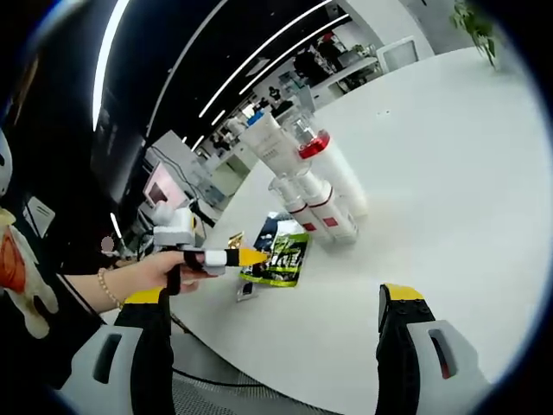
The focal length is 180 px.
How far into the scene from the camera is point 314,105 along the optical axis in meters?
1.732

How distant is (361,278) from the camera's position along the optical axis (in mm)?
180

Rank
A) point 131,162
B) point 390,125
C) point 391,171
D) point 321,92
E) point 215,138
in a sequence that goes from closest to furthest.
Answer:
point 391,171, point 390,125, point 131,162, point 321,92, point 215,138

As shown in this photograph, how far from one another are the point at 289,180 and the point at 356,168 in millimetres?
204

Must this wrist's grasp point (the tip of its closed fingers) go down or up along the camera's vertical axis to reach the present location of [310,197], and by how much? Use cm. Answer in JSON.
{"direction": "up", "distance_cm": 6.7}

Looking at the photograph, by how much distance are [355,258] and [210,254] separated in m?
0.203

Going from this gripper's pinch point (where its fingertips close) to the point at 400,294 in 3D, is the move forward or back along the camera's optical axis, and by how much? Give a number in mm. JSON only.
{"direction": "back", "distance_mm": 55}

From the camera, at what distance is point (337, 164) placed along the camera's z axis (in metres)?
0.200

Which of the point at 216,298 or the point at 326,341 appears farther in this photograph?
the point at 216,298

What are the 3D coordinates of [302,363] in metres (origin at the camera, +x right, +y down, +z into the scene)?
(0.033, 0.172, 0.146)

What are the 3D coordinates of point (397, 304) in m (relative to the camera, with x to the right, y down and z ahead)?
(0.062, 0.048, 0.065)

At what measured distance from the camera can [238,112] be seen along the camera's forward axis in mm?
5104

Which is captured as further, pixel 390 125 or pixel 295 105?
pixel 295 105

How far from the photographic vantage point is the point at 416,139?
0.245 m

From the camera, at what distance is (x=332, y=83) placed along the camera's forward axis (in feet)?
6.471

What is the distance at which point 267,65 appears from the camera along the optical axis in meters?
4.251

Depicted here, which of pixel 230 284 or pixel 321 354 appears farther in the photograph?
pixel 230 284

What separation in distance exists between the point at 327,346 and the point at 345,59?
157.01 inches

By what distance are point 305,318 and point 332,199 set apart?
0.482 feet

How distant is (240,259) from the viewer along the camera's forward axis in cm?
27.4

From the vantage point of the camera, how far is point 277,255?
30.9cm

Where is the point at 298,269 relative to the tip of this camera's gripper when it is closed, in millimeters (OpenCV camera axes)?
(27, 36, 132)

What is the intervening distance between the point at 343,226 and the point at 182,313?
47.5cm

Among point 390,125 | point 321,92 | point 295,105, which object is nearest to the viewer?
point 390,125

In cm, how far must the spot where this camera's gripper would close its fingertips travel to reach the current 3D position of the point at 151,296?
9.4

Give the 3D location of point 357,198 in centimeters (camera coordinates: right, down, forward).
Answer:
(11.2, -1.3, 22.3)

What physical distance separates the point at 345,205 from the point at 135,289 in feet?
1.078
